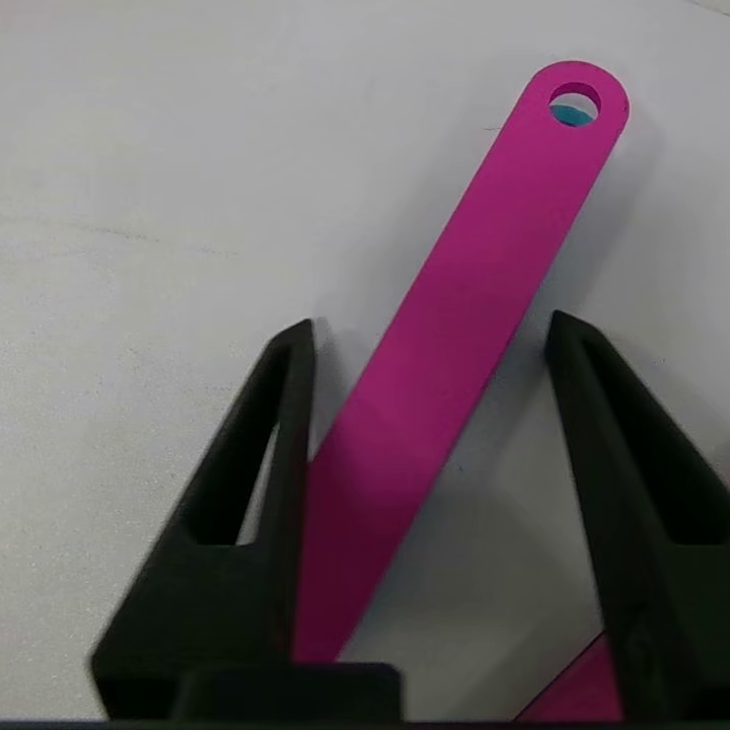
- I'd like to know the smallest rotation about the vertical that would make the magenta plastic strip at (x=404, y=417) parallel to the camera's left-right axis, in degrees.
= 60
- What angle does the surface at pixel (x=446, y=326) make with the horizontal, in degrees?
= 1
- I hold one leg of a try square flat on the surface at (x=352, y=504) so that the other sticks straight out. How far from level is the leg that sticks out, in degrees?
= 64
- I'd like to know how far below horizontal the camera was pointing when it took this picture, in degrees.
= 77
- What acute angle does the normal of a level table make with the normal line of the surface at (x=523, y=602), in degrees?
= 0
